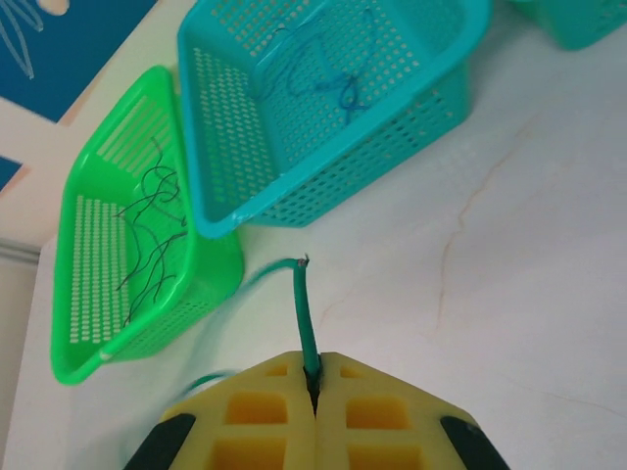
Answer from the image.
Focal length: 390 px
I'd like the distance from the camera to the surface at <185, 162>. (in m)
0.390 m.

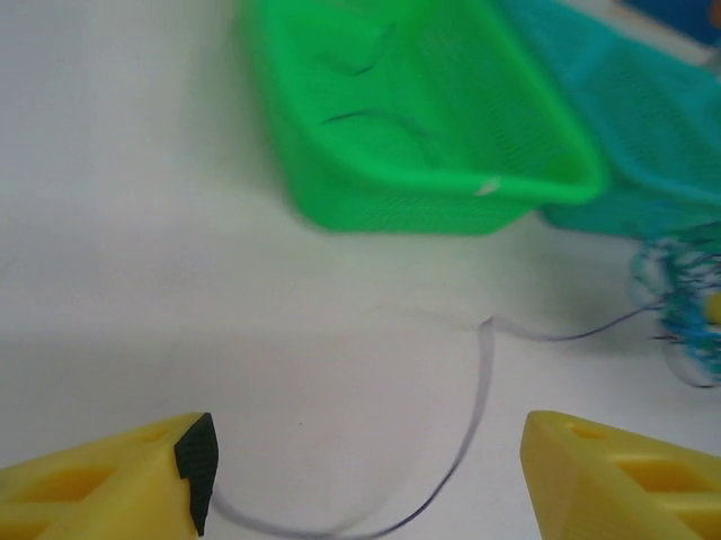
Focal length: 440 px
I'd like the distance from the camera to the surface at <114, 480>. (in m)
0.066 m.

